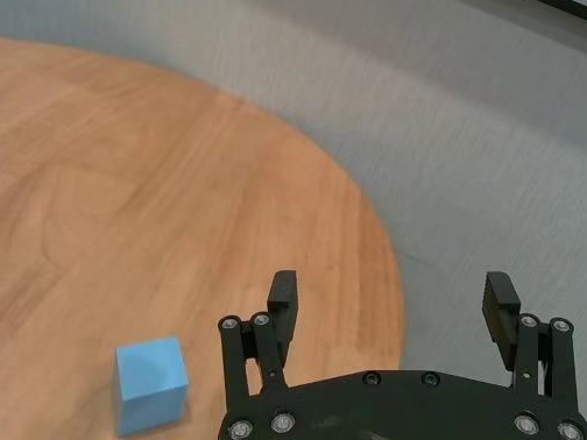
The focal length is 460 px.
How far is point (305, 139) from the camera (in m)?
0.557
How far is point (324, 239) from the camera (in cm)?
40.7
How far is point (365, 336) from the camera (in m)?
0.328
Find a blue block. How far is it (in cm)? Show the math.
Location: (150, 382)
Endpoints: (115, 388), (188, 384)
Apparent size = sqrt((188 - 115)^2 + (388 - 384)^2) = 73 px
Real size: about 3.3 cm
Distance from the camera = focal length * real size / apparent size = 460 * 3.3 / 73 = 20.8 cm
